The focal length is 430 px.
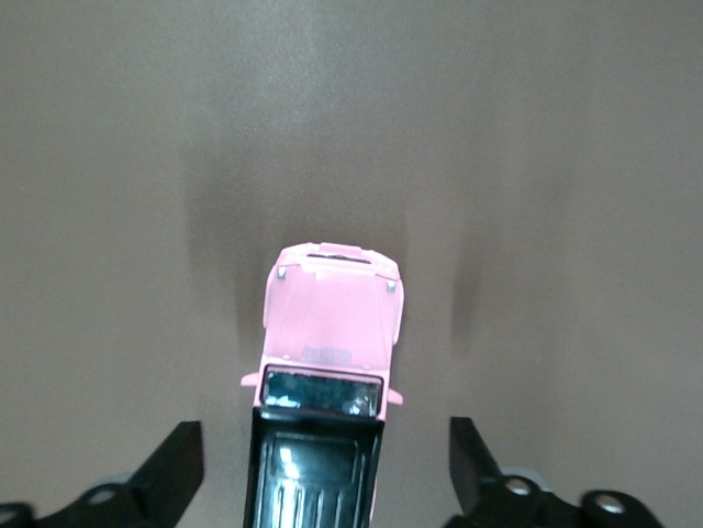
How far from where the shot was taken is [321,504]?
13.8 cm

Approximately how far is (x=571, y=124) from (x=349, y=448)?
14.9 centimetres

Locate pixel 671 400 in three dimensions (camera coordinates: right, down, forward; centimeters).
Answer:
(14.1, 5.9, 18.8)

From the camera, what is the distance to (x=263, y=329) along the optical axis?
0.183 metres

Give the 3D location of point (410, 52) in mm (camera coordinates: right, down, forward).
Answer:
(22, -85, 166)

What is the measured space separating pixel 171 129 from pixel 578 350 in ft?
0.638

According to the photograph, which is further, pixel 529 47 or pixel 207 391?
pixel 207 391

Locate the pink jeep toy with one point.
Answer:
[326,374]

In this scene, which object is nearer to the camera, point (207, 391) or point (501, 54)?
point (501, 54)

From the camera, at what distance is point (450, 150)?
17.1 cm

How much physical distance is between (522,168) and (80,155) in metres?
0.180

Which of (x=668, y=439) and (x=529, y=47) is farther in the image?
(x=668, y=439)

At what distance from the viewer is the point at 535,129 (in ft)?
0.558

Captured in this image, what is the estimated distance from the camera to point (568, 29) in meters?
0.164

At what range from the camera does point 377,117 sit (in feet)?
0.556

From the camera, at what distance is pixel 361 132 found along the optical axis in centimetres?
17.0

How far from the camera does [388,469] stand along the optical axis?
193 millimetres

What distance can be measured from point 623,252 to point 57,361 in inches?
9.78
